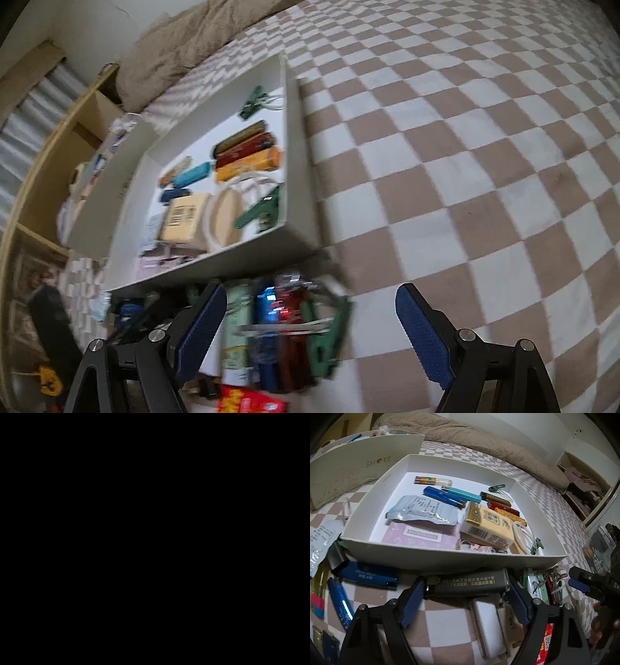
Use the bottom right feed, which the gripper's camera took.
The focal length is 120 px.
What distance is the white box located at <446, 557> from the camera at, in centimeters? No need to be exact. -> approx. 9 cm
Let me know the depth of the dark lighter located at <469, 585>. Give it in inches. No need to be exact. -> approx. 4 in
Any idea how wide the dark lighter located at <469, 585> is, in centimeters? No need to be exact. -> approx. 2 cm
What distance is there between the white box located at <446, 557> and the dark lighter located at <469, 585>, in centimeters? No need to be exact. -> approx. 3 cm
